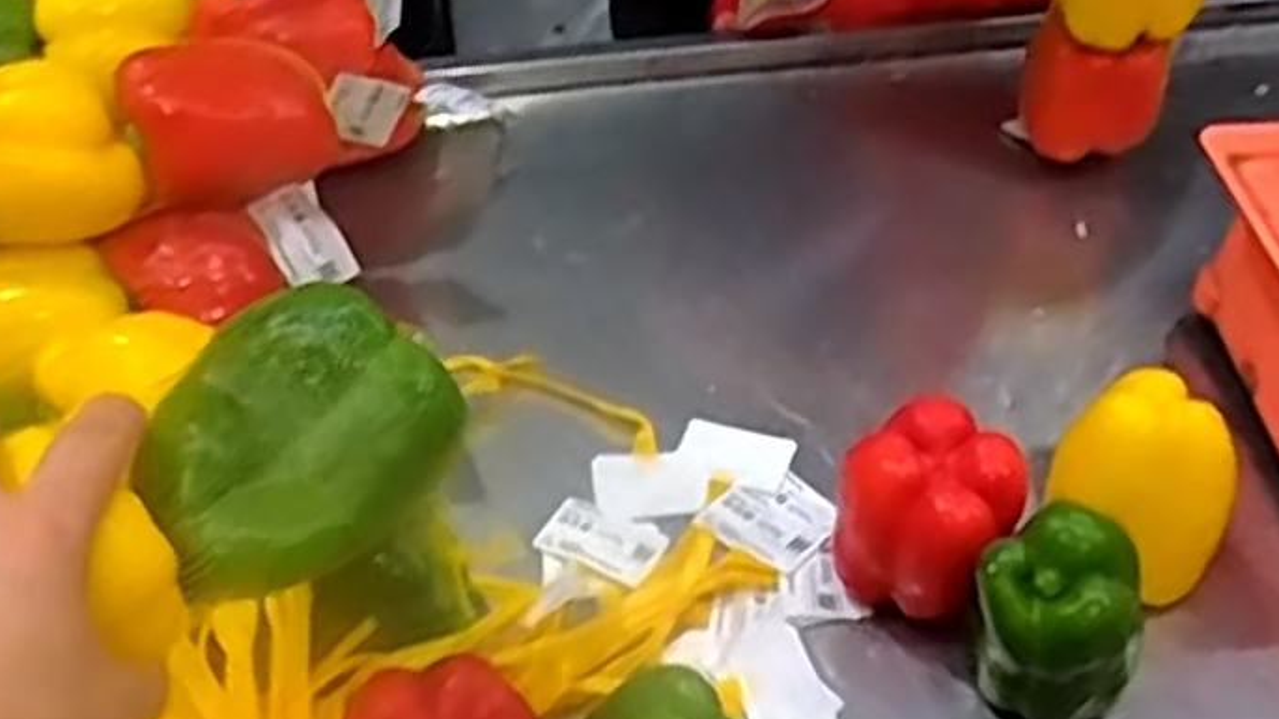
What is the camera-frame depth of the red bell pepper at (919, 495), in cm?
64.8
